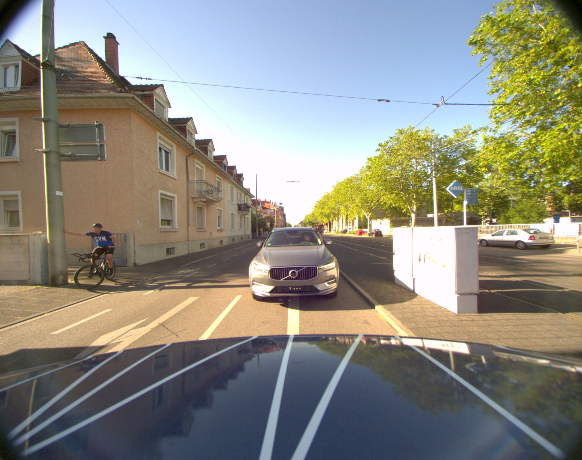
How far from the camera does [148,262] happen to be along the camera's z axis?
10.1 m

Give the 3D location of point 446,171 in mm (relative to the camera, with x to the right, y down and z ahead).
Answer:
(21747, -8495, 28841)

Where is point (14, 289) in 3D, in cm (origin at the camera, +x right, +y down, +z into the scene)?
(-785, 162, 578)

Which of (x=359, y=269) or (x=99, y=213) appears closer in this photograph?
(x=359, y=269)

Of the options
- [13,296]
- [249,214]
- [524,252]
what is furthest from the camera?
[249,214]

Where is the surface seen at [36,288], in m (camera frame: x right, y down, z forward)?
(-7.24, 1.60, 5.78)

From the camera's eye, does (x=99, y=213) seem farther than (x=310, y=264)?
Yes

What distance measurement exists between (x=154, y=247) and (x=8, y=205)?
6415mm

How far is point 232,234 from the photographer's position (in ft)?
78.5

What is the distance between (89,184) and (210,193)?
7.04 metres

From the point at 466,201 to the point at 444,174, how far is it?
4.69m

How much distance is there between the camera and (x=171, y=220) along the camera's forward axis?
1244 centimetres

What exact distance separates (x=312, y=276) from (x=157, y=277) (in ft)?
23.6

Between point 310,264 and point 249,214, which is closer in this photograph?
point 310,264

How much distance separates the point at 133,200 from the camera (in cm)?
934

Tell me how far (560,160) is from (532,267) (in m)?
12.0

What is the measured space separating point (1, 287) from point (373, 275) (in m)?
11.0

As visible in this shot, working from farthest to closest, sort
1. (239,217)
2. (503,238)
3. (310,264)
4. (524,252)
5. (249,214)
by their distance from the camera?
1. (249,214)
2. (239,217)
3. (503,238)
4. (524,252)
5. (310,264)

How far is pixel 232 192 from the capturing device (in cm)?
2474

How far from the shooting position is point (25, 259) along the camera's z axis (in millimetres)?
5773

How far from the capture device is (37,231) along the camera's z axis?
9.28 metres

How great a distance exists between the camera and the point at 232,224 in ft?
81.1

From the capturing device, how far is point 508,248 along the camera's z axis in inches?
589
